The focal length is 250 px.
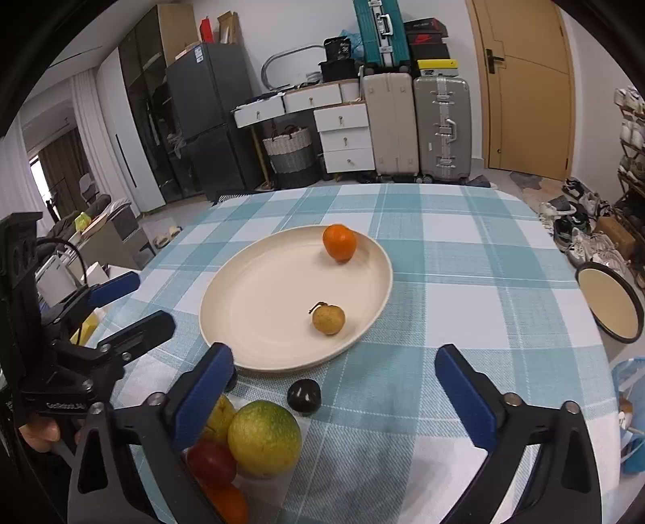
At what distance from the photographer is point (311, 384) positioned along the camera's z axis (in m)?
0.164

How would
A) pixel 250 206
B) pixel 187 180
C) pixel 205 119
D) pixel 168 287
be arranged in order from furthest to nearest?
pixel 187 180, pixel 205 119, pixel 250 206, pixel 168 287

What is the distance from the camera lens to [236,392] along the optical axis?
0.185 metres

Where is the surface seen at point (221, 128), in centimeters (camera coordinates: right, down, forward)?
(-88.0, -117.7, 151.5)

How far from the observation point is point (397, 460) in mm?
131

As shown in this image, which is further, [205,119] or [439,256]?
[205,119]

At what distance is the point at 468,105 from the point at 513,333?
1585 mm

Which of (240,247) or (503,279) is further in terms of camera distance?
(240,247)

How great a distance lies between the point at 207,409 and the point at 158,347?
233 millimetres

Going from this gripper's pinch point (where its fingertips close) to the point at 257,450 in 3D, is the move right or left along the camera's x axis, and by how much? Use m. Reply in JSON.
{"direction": "left", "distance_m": 0.044}

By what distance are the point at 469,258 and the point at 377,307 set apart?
14.4 cm

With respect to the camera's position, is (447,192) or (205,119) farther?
(205,119)

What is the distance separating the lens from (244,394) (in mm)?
183

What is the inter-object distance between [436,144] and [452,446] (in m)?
1.656

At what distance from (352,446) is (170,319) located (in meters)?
0.145

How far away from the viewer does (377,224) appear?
34.4cm

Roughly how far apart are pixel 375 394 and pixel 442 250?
0.194 m

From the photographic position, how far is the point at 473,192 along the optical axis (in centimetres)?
38.5

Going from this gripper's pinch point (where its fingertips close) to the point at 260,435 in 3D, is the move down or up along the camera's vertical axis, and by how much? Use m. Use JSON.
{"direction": "down", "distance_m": 0.050}

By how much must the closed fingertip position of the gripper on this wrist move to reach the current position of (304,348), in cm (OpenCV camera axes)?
(-2.7, 2.2, 7.9)

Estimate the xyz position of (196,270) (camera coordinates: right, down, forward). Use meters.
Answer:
(-0.215, -0.015, 0.341)

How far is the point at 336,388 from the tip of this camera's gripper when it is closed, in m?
0.067

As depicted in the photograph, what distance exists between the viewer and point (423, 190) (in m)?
0.414

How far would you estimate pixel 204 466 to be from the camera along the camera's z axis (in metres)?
0.100

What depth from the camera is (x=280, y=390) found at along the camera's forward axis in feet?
0.597

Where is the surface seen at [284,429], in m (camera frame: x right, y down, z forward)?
(-0.029, 0.087, 0.123)

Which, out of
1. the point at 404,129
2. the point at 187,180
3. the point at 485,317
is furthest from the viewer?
the point at 187,180
